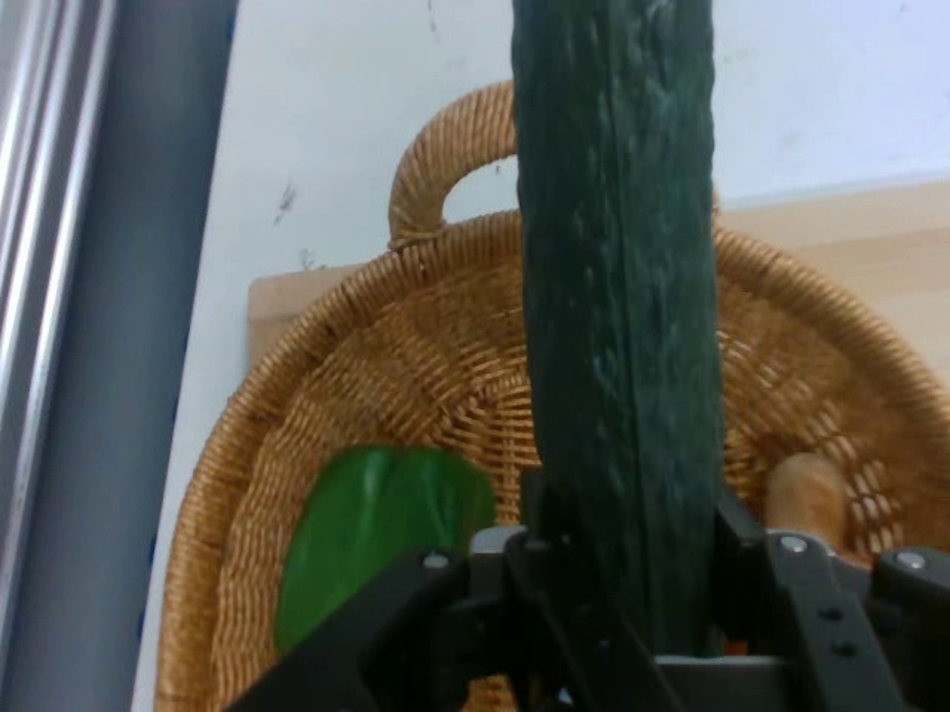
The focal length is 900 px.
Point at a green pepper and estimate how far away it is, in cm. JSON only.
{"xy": [383, 503], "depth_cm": 32.6}
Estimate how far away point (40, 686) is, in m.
0.395
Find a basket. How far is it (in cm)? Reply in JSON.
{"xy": [407, 355], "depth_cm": 34.6}
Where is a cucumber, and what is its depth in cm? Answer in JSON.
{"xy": [612, 73], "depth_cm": 13.6}
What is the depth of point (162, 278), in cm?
46.7
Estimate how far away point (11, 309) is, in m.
0.400
